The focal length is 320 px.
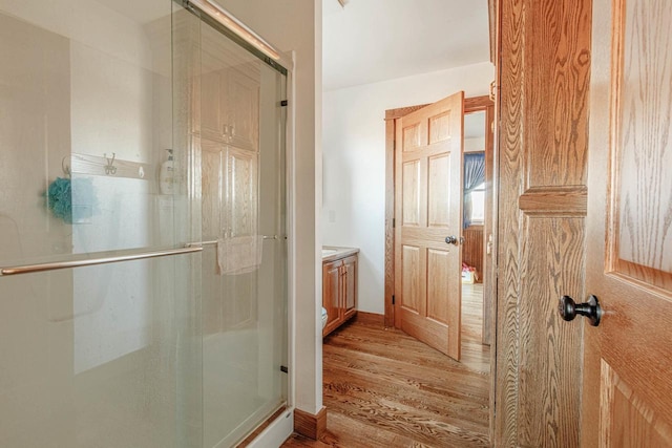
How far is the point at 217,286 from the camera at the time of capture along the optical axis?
1.53m

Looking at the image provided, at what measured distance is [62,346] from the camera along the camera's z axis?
125cm

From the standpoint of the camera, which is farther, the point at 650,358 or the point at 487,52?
the point at 487,52

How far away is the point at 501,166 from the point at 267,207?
3.79 ft

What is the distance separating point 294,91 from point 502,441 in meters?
1.89

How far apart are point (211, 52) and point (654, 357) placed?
5.74 feet

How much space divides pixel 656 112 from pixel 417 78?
2957 mm

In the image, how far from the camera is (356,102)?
11.3 ft

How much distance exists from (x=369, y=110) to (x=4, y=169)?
290cm

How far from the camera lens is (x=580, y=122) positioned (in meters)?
1.13

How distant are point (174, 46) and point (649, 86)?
1.57 meters

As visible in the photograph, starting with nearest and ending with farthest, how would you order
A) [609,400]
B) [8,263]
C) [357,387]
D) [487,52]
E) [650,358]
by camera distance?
[650,358]
[609,400]
[8,263]
[357,387]
[487,52]

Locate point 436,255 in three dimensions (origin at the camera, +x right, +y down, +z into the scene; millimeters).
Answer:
(880, 276, 2781)

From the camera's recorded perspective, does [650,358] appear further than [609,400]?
No

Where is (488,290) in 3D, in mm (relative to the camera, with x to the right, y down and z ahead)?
(1393, 603, 2891)

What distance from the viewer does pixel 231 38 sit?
4.97ft

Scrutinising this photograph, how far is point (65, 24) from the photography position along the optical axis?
1303 mm

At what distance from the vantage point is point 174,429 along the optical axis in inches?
51.3

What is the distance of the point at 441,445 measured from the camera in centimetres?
162

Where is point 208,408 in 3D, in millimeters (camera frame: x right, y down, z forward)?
(-581, 841, 1443)

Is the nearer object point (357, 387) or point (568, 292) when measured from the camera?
point (568, 292)

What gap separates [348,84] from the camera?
133 inches

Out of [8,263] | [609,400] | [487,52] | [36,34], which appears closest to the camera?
[609,400]
